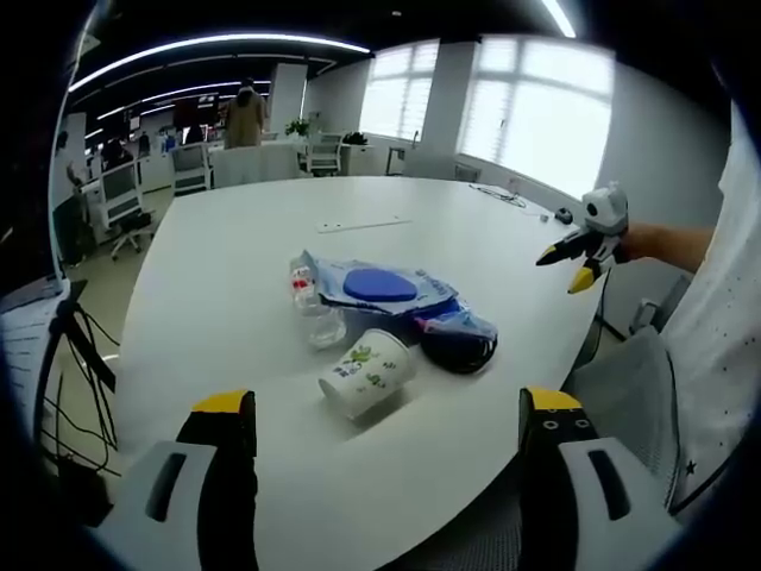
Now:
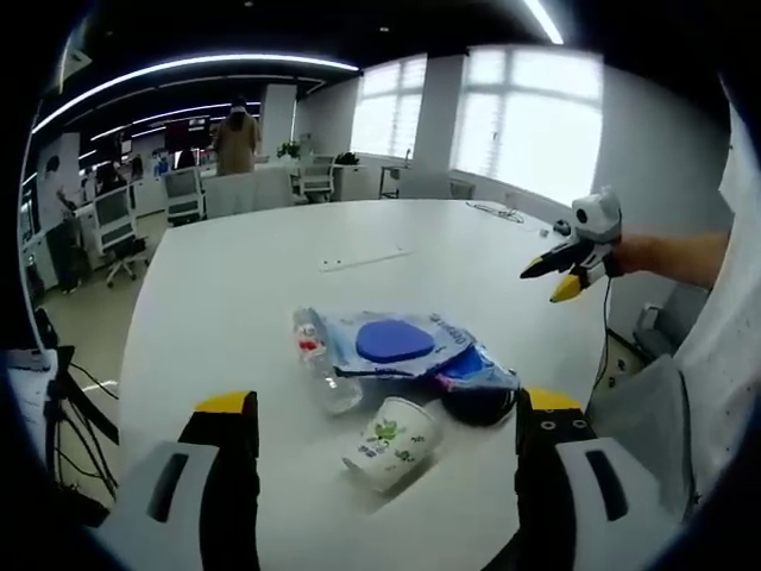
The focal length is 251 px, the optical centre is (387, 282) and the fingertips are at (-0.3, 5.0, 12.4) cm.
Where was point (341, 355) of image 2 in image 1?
[327, 289]
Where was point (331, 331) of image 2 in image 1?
[321, 272]
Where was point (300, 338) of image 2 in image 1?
[294, 279]
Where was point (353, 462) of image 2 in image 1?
[328, 382]
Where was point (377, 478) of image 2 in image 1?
[350, 402]
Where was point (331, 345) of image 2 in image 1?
[320, 281]
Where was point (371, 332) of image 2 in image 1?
[358, 276]
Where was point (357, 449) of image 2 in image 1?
[332, 370]
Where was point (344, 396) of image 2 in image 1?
[328, 330]
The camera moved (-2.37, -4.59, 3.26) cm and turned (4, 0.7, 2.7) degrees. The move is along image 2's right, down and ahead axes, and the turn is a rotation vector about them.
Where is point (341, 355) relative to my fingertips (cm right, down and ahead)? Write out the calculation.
Match in image 1: (327, 289)
Lens distortion: too large to triangulate
Estimated depth ≈ 25.2 cm
Right of the camera ≈ -4.8 cm
Down from the camera ≈ 7.7 cm
Offset = (right, down, depth) − fingertips = (-4.8, 7.7, 25.2) − (-0.3, 5.0, 12.4) = (-4.5, 2.7, 12.8) cm
Between the fingers? no
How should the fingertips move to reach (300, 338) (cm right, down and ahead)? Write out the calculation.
Match in image 1: (294, 279)
Lens distortion: too large to triangulate
Estimated depth ≈ 29.8 cm
Right of the camera ≈ -11.0 cm
Down from the camera ≈ 7.0 cm
Offset = (right, down, depth) − fingertips = (-11.0, 7.0, 29.8) − (-0.3, 5.0, 12.4) = (-10.7, 2.0, 17.4) cm
Between the fingers? no
